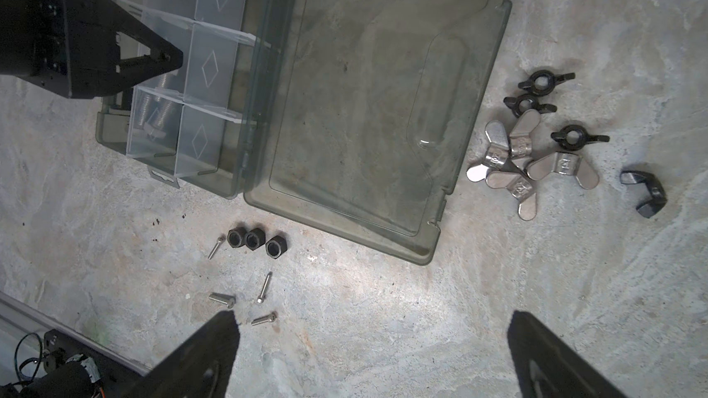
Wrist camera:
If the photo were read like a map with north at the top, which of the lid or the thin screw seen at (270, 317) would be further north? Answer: The lid.
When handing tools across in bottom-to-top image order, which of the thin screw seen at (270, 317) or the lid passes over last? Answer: The lid.
